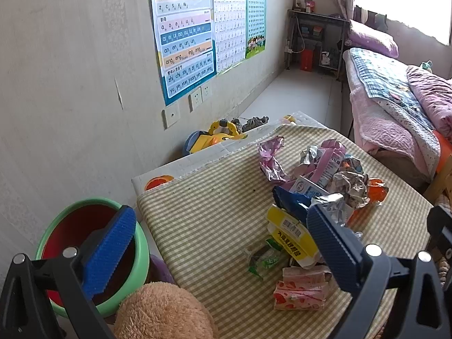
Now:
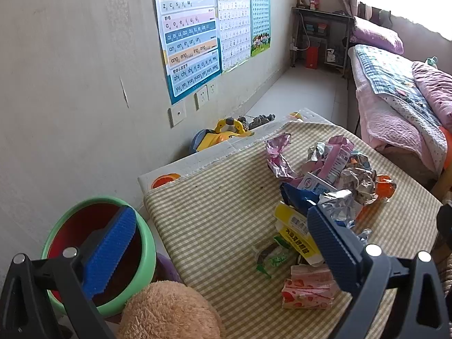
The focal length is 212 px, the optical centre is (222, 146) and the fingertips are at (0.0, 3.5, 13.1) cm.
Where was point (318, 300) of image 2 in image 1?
[310, 302]
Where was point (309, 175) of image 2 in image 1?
[301, 179]
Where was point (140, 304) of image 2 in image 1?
[134, 305]
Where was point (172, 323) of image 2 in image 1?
[166, 324]
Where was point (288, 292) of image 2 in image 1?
[279, 294]
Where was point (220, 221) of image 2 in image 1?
[213, 224]
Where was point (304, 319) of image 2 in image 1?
[296, 321]
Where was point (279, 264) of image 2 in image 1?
[271, 266]
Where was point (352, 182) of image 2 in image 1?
[344, 186]
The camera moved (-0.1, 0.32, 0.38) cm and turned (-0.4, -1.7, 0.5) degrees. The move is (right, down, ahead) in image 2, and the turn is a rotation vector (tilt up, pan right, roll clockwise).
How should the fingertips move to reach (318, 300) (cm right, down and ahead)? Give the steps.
Match in image 1: (310, 302)
Lens distortion: too large to triangulate
Estimated depth ≈ 20.5 cm
Right of the camera ≈ 12.9 cm
Down from the camera ≈ 20.6 cm
Offset = (right, down, depth) - fingertips = (12.9, 20.6, 20.5) - (0.0, 3.5, 13.1) = (12.9, 17.1, 7.4) cm
Would closing now pinch that exact spot? no
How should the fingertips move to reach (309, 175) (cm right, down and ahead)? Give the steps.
Match in image 1: (301, 179)
Lens distortion: small
Corrected for the turn = (301, 179) rotated by (0.4, 1.7, -0.5) degrees = (308, 177)
Shift in y = 177 - 175 = 2 px, too small to triangulate
Estimated depth ≈ 31.9 cm
Right of the camera ≈ 14.0 cm
Down from the camera ≈ 4.6 cm
Offset = (right, down, depth) - fingertips = (14.0, 4.6, 31.9) - (0.0, 3.5, 13.1) = (14.0, 1.1, 18.8) cm
Would closing now pinch that exact spot? no
